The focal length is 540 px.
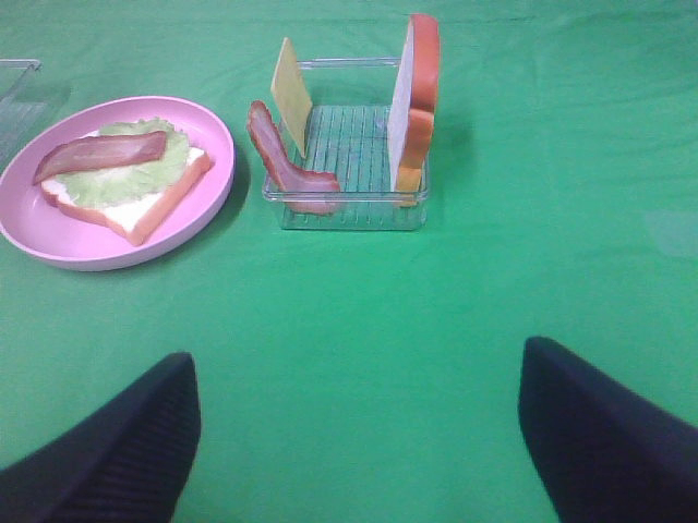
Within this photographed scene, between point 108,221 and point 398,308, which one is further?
point 108,221

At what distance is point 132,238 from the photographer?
1.484 feet

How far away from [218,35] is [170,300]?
393mm

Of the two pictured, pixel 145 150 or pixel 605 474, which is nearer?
pixel 605 474

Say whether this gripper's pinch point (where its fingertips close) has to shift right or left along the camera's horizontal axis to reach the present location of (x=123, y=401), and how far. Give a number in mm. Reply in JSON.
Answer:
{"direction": "left", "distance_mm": 44}

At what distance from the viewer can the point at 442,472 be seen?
0.333 m

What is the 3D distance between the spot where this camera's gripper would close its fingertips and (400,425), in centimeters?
25.1

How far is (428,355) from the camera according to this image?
0.383 m

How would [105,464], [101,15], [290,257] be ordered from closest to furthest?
[105,464] < [290,257] < [101,15]

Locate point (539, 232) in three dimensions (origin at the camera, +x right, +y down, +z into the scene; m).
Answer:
(0.155, -0.008, 0.447)

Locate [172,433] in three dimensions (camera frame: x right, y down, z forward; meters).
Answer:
(-0.033, 0.036, 0.104)

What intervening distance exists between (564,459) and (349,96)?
1.712 feet

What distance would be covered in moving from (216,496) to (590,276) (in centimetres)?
30.5

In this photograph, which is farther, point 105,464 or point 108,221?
point 108,221

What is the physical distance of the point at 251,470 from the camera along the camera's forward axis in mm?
342

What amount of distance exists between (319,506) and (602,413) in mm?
278

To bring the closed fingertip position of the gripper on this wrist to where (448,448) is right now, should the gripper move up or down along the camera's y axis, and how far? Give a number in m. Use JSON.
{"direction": "down", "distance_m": 0.089}

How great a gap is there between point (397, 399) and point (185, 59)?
48.3 cm

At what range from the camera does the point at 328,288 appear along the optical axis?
0.425 m

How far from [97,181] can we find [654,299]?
0.461 metres

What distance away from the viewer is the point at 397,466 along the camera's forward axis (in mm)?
336

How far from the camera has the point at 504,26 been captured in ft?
2.136

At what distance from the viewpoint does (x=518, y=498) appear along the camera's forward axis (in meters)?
0.321

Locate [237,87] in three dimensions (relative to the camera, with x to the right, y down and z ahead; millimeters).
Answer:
(-124, -171, 605)

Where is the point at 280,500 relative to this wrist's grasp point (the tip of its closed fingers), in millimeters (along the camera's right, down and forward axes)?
(-46, 116, 213)

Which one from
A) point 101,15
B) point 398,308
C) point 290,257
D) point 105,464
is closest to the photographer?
point 105,464

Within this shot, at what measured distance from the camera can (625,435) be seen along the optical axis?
0.080 m
